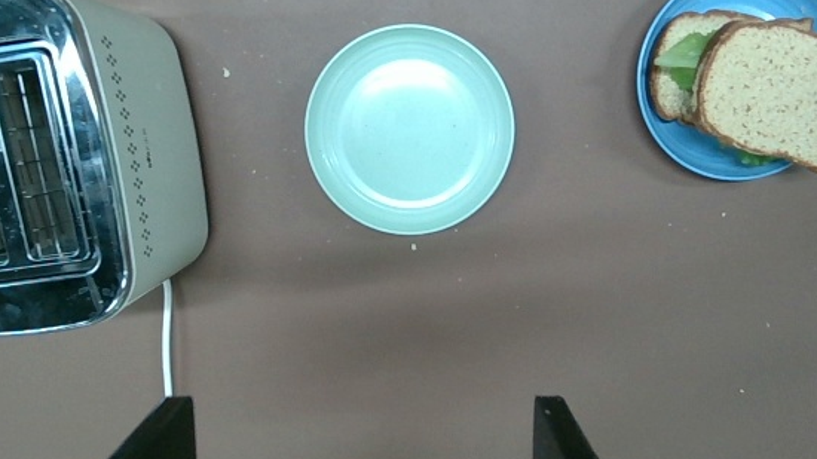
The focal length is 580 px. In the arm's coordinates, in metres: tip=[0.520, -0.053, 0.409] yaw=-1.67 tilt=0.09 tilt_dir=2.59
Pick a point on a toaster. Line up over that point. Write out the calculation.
Toaster: at (66, 205)
Spot straight below the gripper: (409, 183)
Gap right in the picture ≈ -0.241 m
Gap up in the picture ≈ 0.014 m (as if seen from straight overhead; perspective puts the point's pixel below the landing spot)
Picture right, in the arm's axes = (cos(yaw), sin(yaw)) = (cos(-1.67), sin(-1.67)) = (-0.099, -0.995)
Picture up, in the arm's axes = (-sin(yaw), cos(yaw)) = (0.995, -0.099)
Move = gap right × picture right + gap up × picture up = -0.241 × (-0.099, -0.995) + 0.014 × (0.995, -0.099) = (0.038, 0.238) m
Target = tip + move = (0.520, -0.053) + (0.038, 0.238) = (0.558, 0.185) m
Length of the move = √(0.038² + 0.238²) = 0.241 m
Lined up to begin with (within 0.02 m)? 0.241 ≥ 0.02, so no
